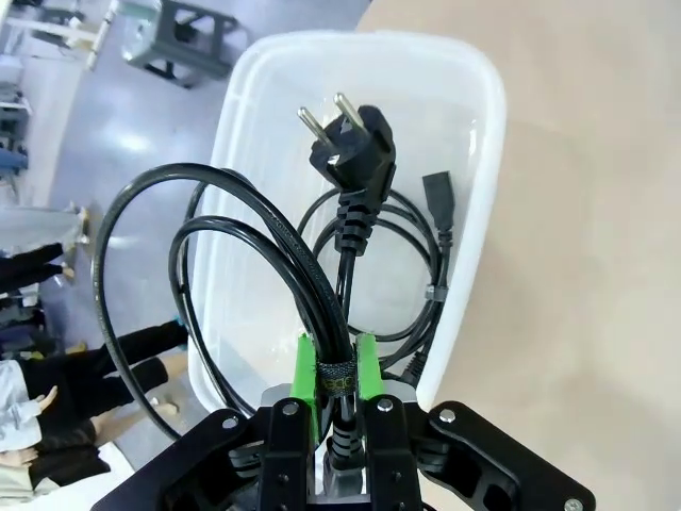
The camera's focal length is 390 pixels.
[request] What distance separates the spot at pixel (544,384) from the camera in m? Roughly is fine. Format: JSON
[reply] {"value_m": 0.3}
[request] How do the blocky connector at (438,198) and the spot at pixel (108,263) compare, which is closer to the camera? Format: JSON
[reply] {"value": "blocky connector at (438,198)"}
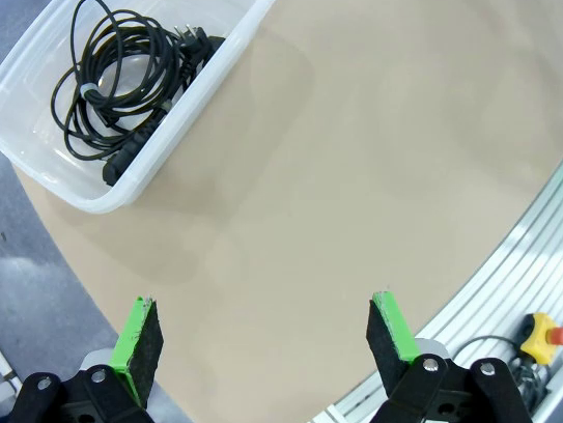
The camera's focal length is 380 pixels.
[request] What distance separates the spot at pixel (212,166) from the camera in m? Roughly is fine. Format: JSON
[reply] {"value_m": 0.4}
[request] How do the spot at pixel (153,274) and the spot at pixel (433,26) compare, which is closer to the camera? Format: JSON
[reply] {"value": "spot at pixel (153,274)"}
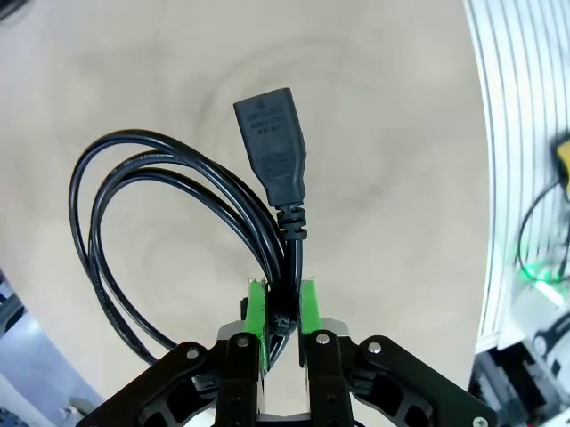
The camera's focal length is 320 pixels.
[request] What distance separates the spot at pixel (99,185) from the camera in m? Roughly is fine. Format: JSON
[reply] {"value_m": 0.3}
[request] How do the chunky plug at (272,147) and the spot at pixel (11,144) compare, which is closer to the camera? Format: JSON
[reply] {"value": "chunky plug at (272,147)"}
